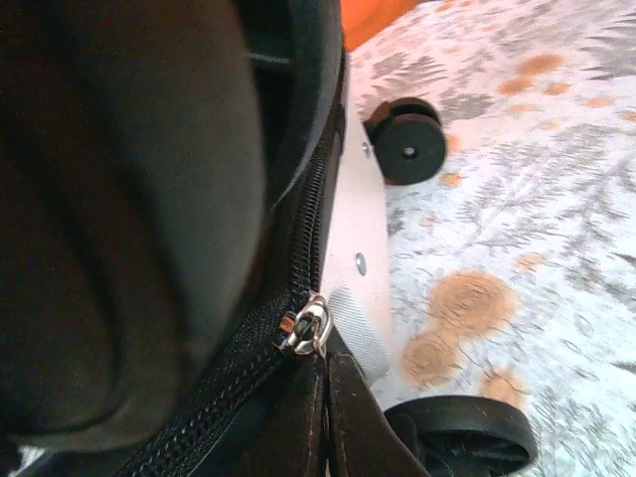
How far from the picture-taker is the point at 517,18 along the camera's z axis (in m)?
0.477

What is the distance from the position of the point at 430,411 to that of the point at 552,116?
0.290 m

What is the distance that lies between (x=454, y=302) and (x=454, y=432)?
11.1cm

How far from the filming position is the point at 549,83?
1.156 ft

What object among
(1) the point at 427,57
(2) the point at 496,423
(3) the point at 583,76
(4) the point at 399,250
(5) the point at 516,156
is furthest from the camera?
(1) the point at 427,57

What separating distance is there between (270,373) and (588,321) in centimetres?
17.8

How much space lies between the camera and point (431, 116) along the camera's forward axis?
0.288 meters

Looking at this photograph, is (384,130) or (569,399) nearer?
(569,399)

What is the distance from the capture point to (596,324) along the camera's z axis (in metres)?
0.190

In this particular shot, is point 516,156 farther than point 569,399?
Yes

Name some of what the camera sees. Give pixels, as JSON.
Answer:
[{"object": "black zipper", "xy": [310, 214]}, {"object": "white shell", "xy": [360, 229]}]

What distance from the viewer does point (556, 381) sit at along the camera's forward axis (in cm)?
17.9

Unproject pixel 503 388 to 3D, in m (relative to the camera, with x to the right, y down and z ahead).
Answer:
(0.089, 0.072, 0.185)

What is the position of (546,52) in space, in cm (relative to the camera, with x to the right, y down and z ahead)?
(23.4, -19.1, 39.4)

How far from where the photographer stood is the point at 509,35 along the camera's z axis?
17.86 inches

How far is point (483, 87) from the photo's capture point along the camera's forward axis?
1.278 ft

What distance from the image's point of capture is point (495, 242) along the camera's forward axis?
24.8 cm

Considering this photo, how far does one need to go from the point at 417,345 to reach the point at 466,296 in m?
0.042
